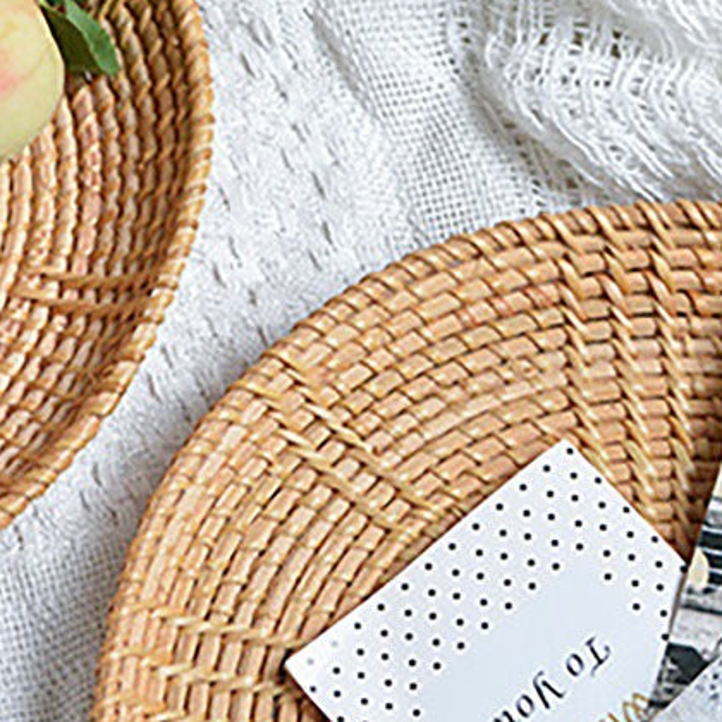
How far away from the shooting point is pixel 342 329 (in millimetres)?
669

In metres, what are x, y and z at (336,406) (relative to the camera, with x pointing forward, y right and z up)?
(0.67, -0.01, -0.02)

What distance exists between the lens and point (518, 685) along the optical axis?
2.13ft

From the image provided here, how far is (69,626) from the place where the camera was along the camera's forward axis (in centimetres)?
66

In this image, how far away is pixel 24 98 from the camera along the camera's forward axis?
630 mm

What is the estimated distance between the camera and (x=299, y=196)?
2.37ft

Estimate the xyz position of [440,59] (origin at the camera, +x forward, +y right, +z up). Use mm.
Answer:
(742, 32, 122)

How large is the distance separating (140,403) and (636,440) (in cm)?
18

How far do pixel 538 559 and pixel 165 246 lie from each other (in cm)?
17

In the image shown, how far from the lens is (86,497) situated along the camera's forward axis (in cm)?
68

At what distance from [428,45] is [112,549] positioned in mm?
239

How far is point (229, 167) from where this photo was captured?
723 mm

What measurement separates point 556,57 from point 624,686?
24 cm

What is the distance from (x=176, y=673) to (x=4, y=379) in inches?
5.0

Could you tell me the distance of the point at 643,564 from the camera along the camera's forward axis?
666 millimetres

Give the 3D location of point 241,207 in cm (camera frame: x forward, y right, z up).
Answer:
(72, -5, 6)

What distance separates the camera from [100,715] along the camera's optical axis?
24.1 inches

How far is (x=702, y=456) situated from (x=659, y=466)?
0.02m
